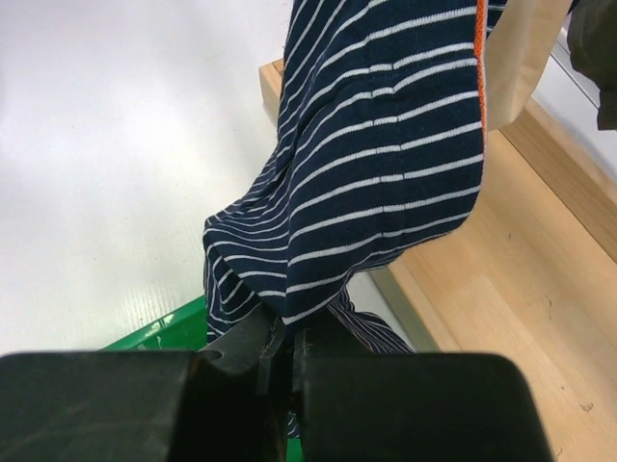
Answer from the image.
Between point (x=108, y=336) and point (x=304, y=328), what's the distance?
(a) 6 inches (b) 27 inches (c) 13 inches (d) 3 inches
(c)

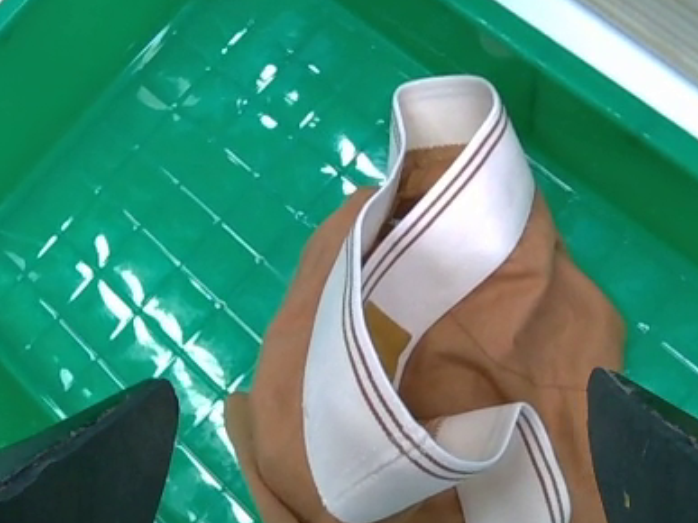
Between point (x=561, y=330) and point (x=383, y=195), what's the distance?
(a) 1 inch (b) 3 inches (c) 7 inches (d) 2 inches
(b)

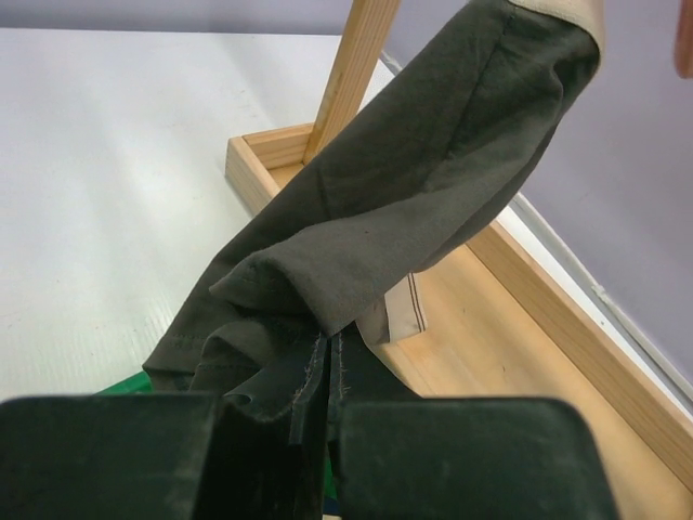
Between point (x=151, y=298) and point (x=72, y=124), what's the distance?
(a) 21 inches (b) 10 inches
(b)

